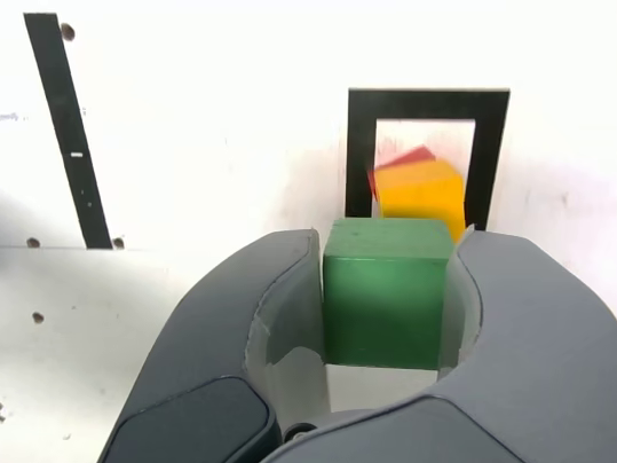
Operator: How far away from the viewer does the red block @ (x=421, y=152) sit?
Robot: 28.6 cm
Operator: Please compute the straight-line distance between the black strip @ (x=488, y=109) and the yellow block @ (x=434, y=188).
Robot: 9.8 cm
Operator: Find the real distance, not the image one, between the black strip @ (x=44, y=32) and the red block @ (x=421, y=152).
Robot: 23.9 cm
